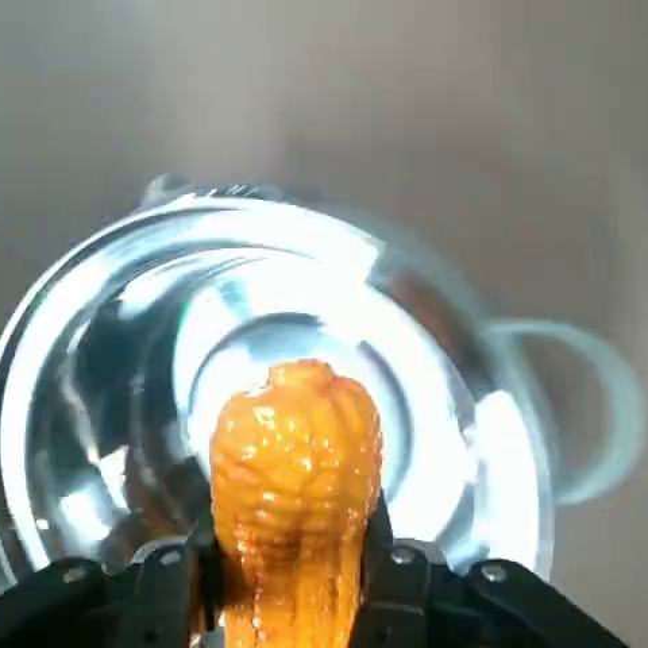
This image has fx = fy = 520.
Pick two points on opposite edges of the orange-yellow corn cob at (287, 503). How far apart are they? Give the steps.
True span ≈ 3.9 cm
Edge pixels: (211, 503), (377, 503)
Apparent span = 377 - 211 = 166 px
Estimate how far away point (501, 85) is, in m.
0.287
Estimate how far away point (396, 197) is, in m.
0.308
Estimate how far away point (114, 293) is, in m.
0.196
